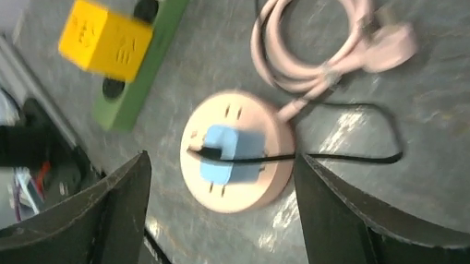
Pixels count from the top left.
Prompt: For a person standing opposite the camera and facing it, which side of the yellow cube near [107, 40] is the blue plug on from their point of view, left or right? Format: JSON
Response: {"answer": "left"}

Prompt: If the yellow cube near [107, 40] is pushed straight away from the blue plug, which way does the yellow cube near [107, 40] slide in the image, right or left? Format: JSON
Response: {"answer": "left"}

